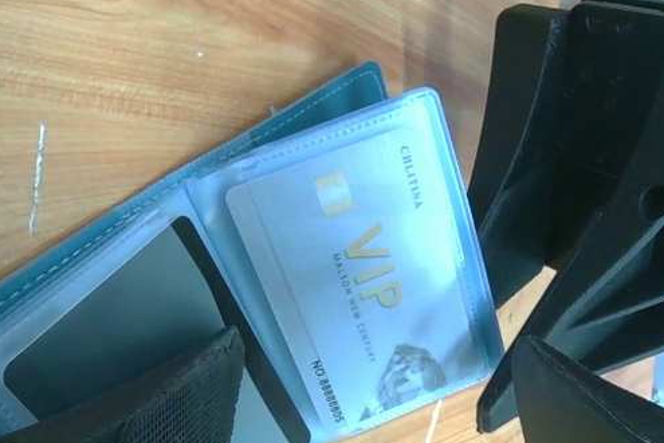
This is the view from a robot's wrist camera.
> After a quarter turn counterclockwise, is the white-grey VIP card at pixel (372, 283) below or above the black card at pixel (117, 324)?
above
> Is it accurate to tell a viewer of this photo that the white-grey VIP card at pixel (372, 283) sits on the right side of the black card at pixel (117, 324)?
yes
